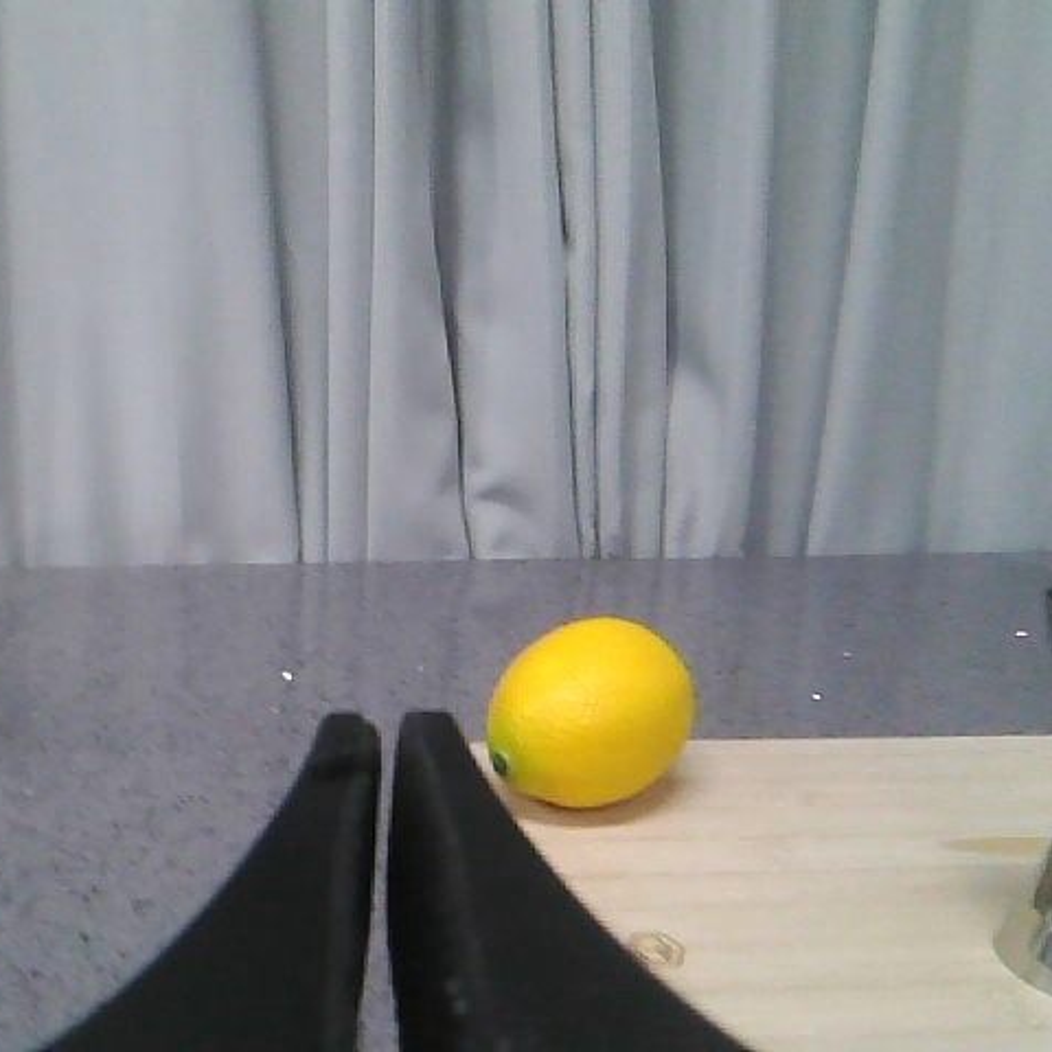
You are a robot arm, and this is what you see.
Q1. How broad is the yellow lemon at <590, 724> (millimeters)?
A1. About 71 millimeters.

